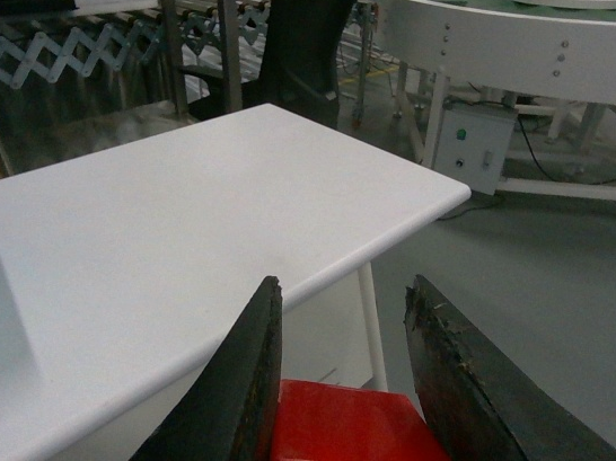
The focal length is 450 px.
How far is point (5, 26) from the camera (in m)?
1.506
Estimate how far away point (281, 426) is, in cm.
7.8
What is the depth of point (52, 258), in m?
0.526
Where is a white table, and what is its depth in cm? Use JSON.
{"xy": [158, 212], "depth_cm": 61.5}
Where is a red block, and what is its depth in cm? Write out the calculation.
Pixel: (350, 420)
Endpoints: (276, 420), (423, 420)
Size in pixels = 423 - 276 = 147 px
True size: about 2.5 cm
Depth = focal length * true size / size in pixels = 450 * 2.5 / 147 = 7.7 cm
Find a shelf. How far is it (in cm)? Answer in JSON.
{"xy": [227, 21], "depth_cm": 119.1}
